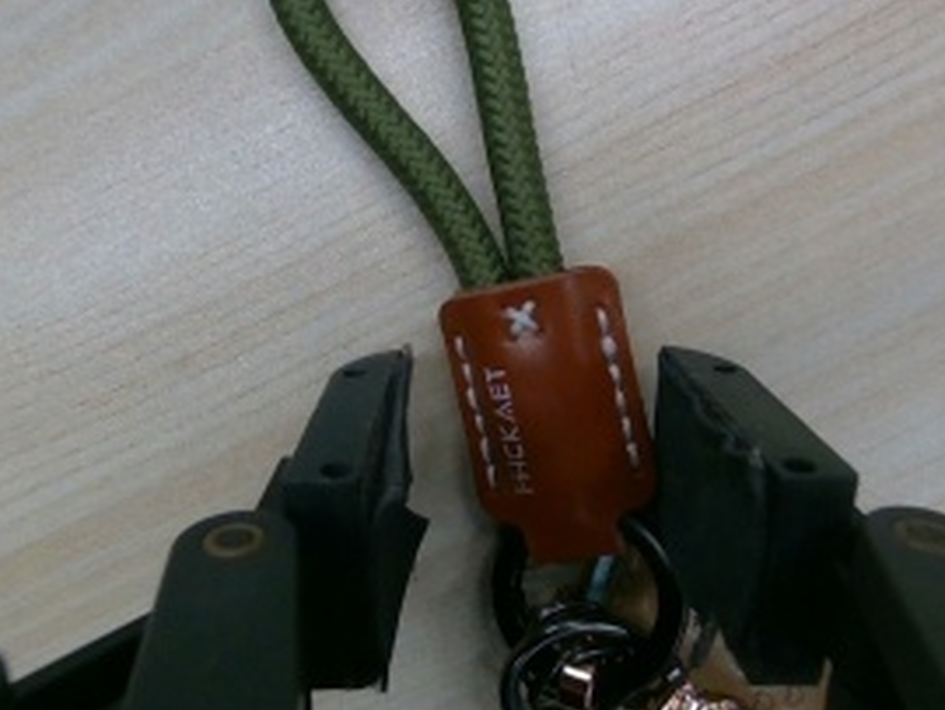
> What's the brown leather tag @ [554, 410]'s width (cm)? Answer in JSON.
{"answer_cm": 2.4}
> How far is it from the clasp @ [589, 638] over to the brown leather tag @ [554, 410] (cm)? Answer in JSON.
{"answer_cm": 2.8}
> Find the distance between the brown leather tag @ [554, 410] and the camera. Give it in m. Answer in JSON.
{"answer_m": 0.098}
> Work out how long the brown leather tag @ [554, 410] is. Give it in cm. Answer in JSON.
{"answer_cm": 3.5}
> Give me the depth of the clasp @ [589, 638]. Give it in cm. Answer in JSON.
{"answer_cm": 9.3}
